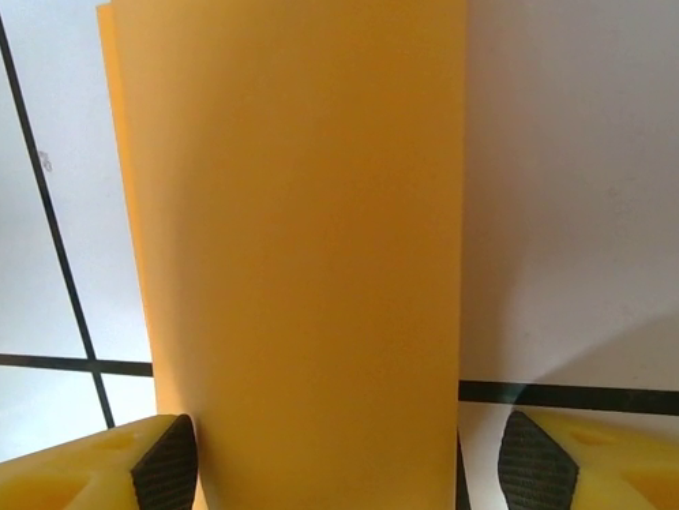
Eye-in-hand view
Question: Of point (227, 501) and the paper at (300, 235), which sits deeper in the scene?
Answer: Point (227, 501).

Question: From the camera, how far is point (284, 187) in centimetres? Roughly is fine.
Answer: 8 cm.

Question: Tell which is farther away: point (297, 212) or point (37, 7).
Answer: Point (37, 7).

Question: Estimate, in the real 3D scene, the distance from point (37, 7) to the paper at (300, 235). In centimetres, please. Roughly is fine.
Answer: 9 cm.

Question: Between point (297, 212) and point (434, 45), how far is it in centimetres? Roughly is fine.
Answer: 3 cm.

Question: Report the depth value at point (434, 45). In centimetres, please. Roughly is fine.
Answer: 7 cm.

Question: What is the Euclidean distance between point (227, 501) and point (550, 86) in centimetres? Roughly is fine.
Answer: 9 cm.

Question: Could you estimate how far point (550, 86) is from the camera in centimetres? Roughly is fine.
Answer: 8 cm.

